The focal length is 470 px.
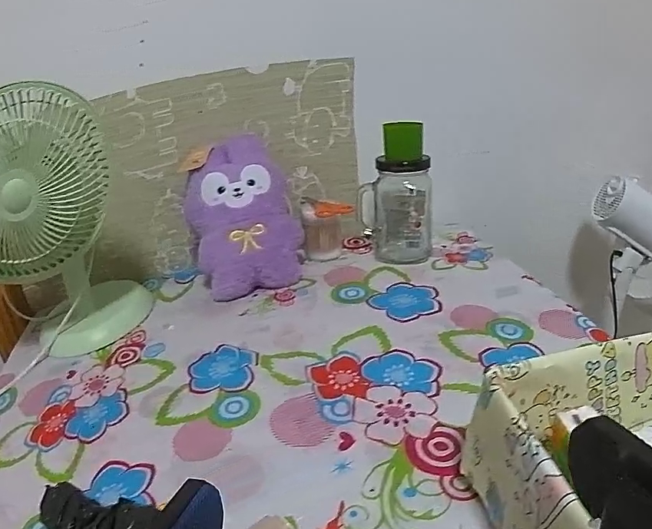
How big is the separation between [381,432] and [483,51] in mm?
625

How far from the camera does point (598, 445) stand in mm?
71

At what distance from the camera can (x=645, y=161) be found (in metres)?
0.83

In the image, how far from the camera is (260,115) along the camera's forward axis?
26.14 inches

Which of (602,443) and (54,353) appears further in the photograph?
(54,353)

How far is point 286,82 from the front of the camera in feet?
2.14

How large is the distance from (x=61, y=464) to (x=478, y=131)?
736 mm

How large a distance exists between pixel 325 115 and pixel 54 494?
594mm

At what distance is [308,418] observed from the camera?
37.6 cm

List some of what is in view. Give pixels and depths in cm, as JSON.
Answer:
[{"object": "green desk fan", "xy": [27, 197], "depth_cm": 40.6}, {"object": "flower-print tablecloth", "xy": [273, 397], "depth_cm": 40.6}, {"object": "green lid", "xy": [402, 142], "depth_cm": 58.5}, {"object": "purple plush toy", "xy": [242, 220], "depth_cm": 58.6}]

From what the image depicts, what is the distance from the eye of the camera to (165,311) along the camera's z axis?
1.935ft

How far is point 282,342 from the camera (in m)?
0.49

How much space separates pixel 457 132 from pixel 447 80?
0.09 metres

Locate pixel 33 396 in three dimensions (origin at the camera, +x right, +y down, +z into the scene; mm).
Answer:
(-340, 128, 449)

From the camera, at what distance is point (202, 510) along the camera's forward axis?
0.314 feet

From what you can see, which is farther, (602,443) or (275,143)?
(275,143)

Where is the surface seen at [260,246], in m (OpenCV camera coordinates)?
(-0.081, -0.023, 0.586)
